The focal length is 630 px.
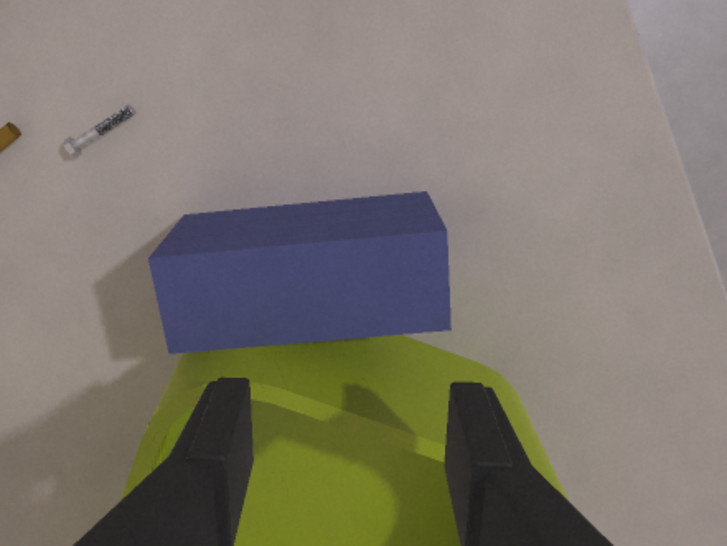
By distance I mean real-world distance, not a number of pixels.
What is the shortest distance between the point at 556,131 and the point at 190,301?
0.138m

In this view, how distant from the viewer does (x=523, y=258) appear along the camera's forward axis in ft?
0.797

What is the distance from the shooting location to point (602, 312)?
0.252m

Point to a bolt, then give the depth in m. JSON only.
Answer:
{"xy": [98, 131], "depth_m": 0.215}

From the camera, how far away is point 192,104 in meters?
0.218

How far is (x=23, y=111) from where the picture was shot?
0.710 feet

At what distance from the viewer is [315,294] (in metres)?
0.194

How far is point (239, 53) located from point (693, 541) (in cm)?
28.5

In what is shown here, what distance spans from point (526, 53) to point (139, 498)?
0.181 m

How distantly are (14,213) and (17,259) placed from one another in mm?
19

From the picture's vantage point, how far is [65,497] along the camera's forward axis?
278 millimetres

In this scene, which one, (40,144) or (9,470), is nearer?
(40,144)

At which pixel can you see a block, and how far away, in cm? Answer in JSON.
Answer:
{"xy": [304, 273], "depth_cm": 19.2}

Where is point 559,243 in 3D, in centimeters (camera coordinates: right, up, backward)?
(7.3, 1.1, -24.1)

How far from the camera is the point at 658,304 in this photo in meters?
0.252

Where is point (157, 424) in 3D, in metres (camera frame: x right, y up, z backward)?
(-0.062, -0.045, -0.187)

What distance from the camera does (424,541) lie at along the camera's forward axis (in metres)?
0.288

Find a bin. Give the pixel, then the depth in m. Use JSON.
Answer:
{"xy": [342, 508], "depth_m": 0.280}
